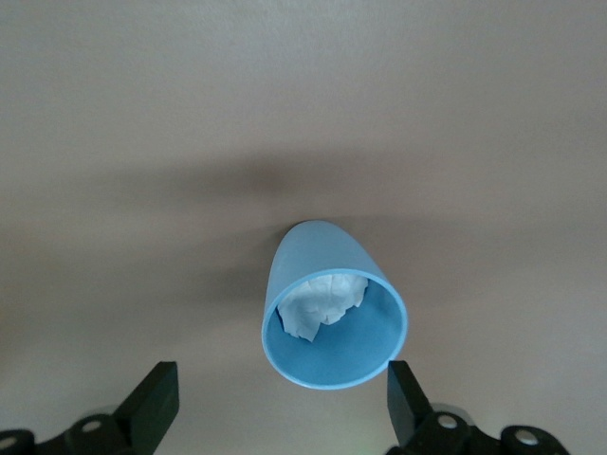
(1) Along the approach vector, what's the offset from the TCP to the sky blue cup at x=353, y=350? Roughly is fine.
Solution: 64 millimeters
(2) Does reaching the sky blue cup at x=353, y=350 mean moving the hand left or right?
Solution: Right
